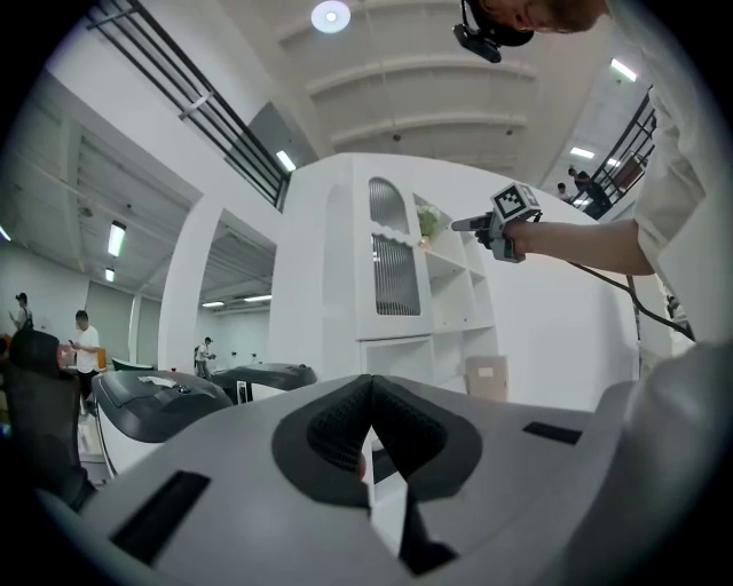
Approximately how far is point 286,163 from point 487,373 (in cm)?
548.1

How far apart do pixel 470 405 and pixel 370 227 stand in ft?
1.635

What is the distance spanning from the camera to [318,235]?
173.5 centimetres

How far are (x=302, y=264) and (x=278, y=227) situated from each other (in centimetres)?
74.7

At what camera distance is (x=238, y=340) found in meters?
5.332

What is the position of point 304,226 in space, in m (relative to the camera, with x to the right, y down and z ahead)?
(-0.745, -0.730, 1.846)

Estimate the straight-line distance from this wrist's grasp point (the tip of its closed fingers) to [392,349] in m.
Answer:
0.614

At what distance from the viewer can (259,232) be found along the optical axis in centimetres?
163.2

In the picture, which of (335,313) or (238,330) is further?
(238,330)

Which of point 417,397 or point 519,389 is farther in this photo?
point 519,389

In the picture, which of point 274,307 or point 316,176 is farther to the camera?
point 316,176

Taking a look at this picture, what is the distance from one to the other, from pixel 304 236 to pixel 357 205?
1.515m

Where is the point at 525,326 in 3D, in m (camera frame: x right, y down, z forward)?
(1.034, 0.247, 0.911)

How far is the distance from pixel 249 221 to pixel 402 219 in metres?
1.656

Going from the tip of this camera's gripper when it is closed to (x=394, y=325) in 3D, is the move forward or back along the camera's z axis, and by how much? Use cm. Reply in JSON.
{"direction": "forward", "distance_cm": 34.9}

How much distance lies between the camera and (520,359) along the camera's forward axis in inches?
33.93

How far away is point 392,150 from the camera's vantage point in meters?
3.985

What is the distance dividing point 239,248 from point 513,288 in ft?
10.613

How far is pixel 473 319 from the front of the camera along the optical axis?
802 millimetres

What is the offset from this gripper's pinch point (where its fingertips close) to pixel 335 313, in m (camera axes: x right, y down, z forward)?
(-0.111, 0.017, 0.402)

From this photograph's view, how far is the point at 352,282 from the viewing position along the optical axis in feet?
1.432

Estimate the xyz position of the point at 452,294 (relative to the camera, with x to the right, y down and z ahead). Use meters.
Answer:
(0.463, 0.028, 0.906)

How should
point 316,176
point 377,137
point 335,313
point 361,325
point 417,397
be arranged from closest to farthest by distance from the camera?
point 417,397
point 361,325
point 335,313
point 316,176
point 377,137

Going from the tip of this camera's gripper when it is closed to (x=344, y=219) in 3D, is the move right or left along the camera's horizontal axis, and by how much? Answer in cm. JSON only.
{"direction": "left", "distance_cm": 8.8}

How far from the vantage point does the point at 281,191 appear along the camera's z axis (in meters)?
2.208

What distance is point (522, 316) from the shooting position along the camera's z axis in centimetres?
93.5

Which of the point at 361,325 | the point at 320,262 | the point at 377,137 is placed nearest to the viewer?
the point at 361,325
